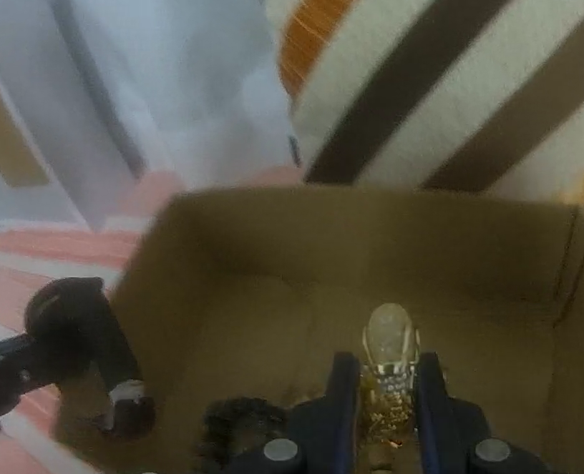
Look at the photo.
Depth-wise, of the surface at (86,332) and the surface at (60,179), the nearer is the surface at (86,332).
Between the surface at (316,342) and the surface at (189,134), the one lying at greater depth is the surface at (189,134).
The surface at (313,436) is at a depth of 7.8 centimetres.
